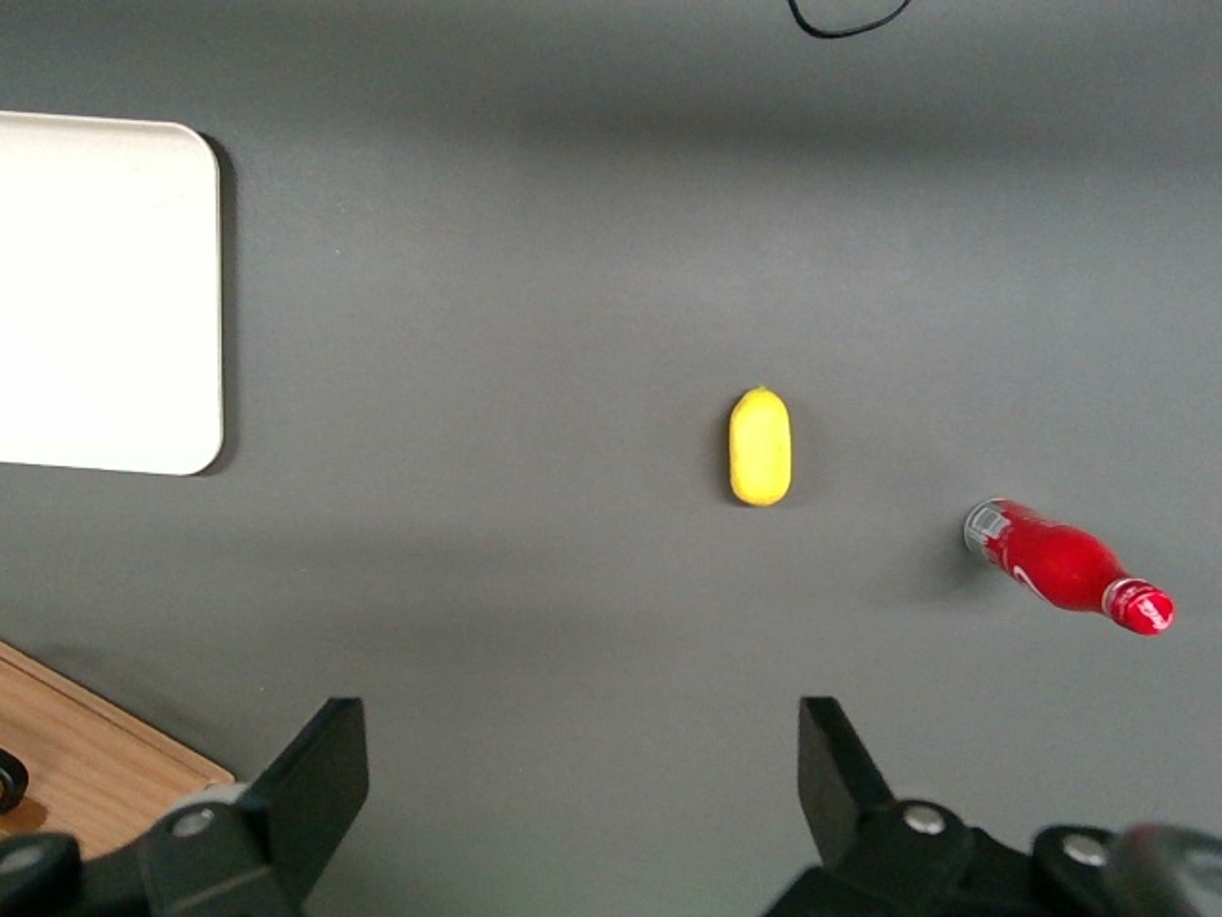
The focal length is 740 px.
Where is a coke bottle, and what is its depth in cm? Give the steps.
Location: (1064, 562)
Endpoints: (1052, 605), (1088, 533)
Span in pixels = √((1088 - 1052)² + (605 - 533)²) = 80 px
True span ≈ 5.2 cm
Distance = focal length · true span / span in pixels = 740 · 5.2 / 80 = 48.1 cm
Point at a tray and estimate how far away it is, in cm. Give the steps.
Location: (105, 287)
Endpoints: (112, 119), (112, 469)
Span in pixels = 469 - 119 = 350 px
True span ≈ 26.5 cm
Distance = focal length · true span / span in pixels = 740 · 26.5 / 350 = 56.0 cm
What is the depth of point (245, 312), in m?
0.563
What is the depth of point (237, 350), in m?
0.567
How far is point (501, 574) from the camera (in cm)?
59.1
